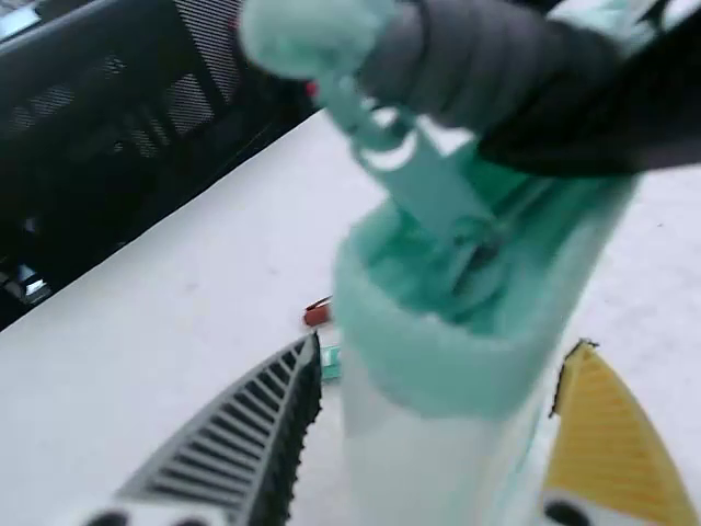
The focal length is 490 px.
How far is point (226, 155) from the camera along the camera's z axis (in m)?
0.613

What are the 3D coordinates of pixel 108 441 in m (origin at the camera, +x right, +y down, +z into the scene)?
(-0.171, 0.126, 0.351)

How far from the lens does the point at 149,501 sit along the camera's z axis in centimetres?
7.9

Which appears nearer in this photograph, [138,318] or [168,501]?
[168,501]

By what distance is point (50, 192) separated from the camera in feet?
1.762

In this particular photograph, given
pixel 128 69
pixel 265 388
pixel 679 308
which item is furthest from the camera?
pixel 128 69

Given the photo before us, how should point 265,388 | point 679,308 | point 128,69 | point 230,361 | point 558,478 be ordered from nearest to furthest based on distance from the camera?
point 558,478, point 265,388, point 679,308, point 230,361, point 128,69

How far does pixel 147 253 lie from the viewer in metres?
0.500

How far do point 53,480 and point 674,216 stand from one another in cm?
45.6

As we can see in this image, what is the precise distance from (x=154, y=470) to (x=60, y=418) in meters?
0.363

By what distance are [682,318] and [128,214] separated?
56.2 cm

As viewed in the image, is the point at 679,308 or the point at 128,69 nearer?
the point at 679,308

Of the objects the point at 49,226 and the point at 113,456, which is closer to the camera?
the point at 113,456

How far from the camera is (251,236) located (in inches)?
18.32

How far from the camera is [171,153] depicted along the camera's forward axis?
0.580 meters

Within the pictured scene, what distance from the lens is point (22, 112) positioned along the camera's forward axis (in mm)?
455

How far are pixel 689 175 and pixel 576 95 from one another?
0.350 m

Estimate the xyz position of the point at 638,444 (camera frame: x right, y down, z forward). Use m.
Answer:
(0.049, 0.031, 0.084)

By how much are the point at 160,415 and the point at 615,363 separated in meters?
0.296

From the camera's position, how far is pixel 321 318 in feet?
1.170

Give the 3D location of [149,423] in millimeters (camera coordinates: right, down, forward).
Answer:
(-142, 113, 351)

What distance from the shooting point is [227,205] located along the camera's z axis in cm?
51.5
